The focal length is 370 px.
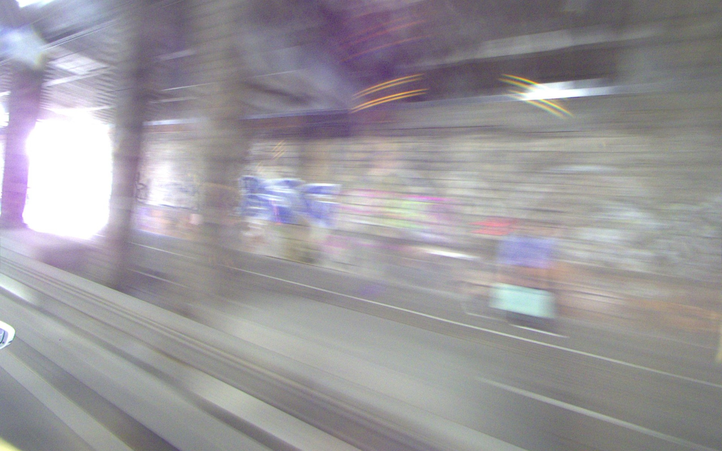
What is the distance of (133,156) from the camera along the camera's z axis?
4.27 meters

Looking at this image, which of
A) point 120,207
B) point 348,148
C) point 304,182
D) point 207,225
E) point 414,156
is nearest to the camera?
point 207,225

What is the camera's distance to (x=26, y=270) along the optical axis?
14.7 ft

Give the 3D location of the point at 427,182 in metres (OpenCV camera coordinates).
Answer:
(1.55, -1.22, 8.87)

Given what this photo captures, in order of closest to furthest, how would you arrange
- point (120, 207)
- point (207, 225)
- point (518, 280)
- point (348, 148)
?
point (207, 225) < point (120, 207) < point (518, 280) < point (348, 148)

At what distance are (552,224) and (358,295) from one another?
414 centimetres

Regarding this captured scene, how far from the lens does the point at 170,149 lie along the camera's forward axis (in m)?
14.5

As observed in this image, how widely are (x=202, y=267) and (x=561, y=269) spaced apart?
6.61 meters

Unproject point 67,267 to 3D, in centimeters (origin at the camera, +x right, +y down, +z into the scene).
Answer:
(-370, 38, 464)

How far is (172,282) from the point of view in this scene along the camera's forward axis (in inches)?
254

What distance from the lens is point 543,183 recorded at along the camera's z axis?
24.9ft

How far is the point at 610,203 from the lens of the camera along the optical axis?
697 centimetres

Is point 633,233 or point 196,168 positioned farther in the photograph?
point 633,233

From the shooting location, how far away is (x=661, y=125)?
170 centimetres

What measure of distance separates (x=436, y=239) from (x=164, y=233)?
1091cm

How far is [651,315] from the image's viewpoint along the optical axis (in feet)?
5.43

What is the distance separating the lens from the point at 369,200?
9.69m

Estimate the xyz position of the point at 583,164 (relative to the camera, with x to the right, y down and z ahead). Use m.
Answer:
(4.32, -1.34, 7.25)

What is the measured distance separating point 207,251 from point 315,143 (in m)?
7.94

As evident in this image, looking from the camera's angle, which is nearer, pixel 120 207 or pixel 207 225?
pixel 207 225

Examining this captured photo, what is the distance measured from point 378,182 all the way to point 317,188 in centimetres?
200

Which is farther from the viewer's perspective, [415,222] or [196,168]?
[415,222]

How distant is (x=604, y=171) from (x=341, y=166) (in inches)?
240
